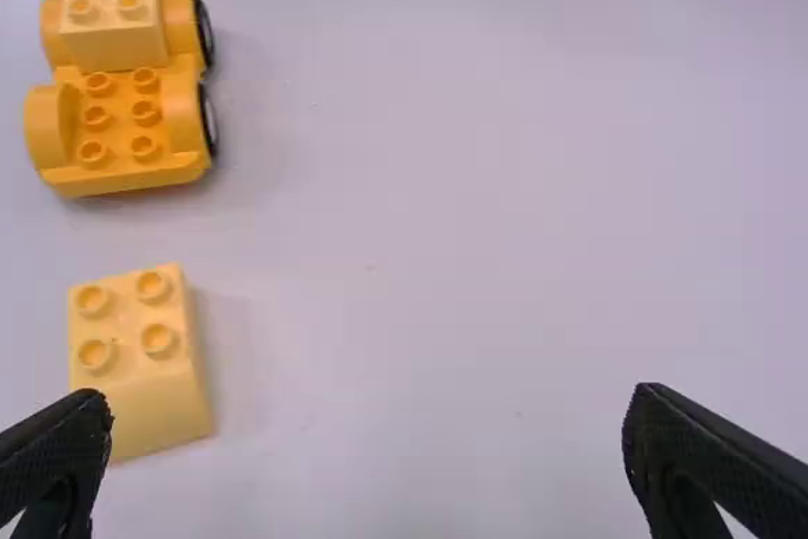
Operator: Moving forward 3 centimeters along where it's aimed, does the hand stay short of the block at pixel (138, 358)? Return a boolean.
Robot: True
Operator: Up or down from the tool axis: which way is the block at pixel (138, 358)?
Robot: Down
